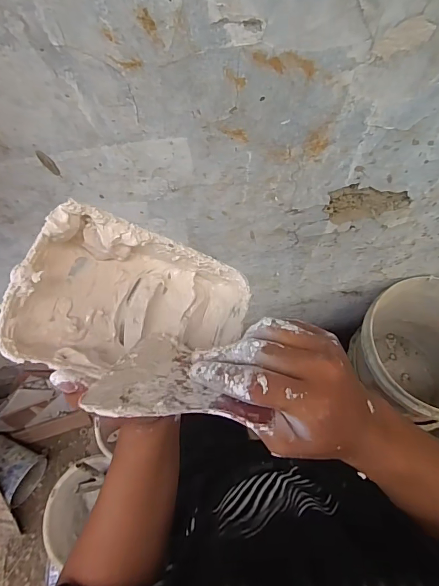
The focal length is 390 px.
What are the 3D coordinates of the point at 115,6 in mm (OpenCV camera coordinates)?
(-76, -212, 272)

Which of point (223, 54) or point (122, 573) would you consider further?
point (122, 573)

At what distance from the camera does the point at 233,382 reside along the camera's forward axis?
0.795 ft

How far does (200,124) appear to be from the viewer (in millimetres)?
389

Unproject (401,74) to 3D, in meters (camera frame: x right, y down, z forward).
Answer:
(0.181, -0.218, 0.348)

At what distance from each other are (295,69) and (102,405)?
1.037 feet

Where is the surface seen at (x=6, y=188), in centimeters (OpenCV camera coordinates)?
(-24.3, -12.5, 46.2)

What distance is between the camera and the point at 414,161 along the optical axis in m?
0.485

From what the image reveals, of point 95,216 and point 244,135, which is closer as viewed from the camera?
point 95,216

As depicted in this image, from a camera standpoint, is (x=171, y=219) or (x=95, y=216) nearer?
(x=95, y=216)

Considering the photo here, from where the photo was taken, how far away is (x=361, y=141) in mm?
434

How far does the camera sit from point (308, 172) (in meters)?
0.484

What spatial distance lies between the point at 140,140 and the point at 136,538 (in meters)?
0.370

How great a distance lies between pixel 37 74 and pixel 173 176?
0.180 metres

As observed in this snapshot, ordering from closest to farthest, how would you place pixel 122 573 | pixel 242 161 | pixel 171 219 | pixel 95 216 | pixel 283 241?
pixel 95 216 → pixel 122 573 → pixel 242 161 → pixel 171 219 → pixel 283 241

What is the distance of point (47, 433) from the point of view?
59.43 inches

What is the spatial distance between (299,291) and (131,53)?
2.310ft

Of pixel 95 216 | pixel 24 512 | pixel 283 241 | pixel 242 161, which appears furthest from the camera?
pixel 24 512

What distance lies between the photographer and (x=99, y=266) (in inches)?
12.40

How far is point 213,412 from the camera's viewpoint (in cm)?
23.0

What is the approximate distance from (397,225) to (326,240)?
0.127 meters

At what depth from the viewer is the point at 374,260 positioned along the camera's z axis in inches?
31.82

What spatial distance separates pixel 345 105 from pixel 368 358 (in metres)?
0.642
